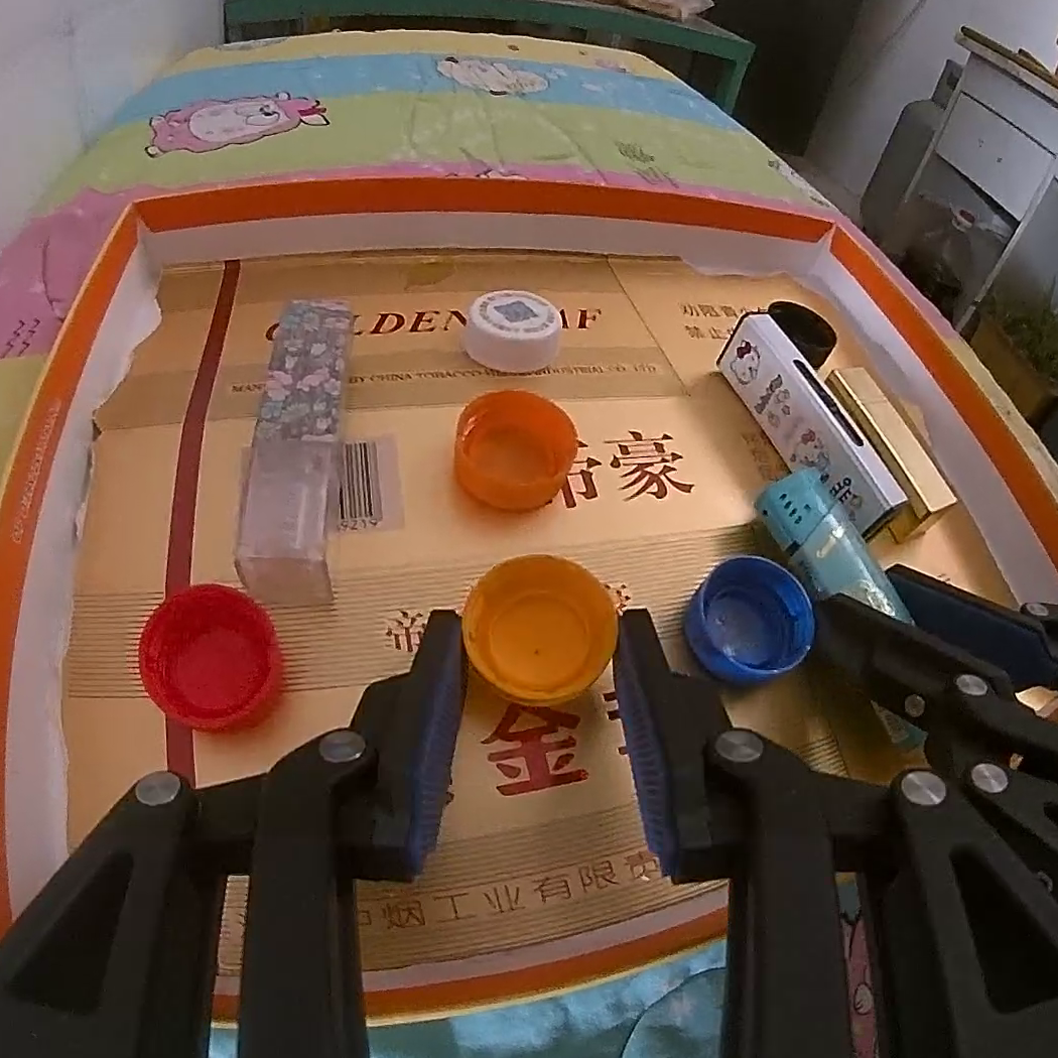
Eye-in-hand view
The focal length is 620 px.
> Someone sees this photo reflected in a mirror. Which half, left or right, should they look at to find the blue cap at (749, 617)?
Left
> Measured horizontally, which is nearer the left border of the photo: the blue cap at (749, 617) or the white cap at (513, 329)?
The white cap
